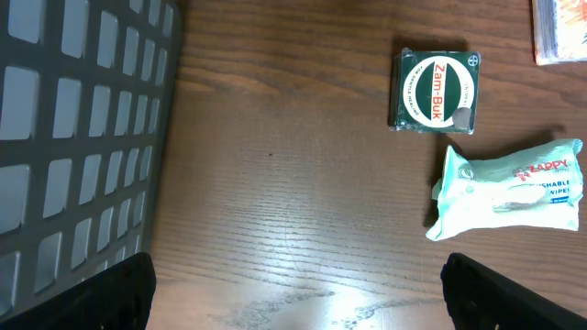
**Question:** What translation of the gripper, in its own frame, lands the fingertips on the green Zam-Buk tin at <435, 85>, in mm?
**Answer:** 110 to the right, 26 up and 165 forward

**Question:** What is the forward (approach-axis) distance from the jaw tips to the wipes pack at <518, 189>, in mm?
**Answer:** 123

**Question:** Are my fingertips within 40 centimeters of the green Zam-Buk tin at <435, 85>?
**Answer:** Yes

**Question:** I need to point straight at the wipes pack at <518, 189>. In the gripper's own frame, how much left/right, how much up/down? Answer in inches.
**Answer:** 6.7 to the right and 1.7 down

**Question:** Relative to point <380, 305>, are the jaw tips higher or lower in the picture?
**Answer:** Higher

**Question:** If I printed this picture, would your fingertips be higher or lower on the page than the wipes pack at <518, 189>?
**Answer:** Lower

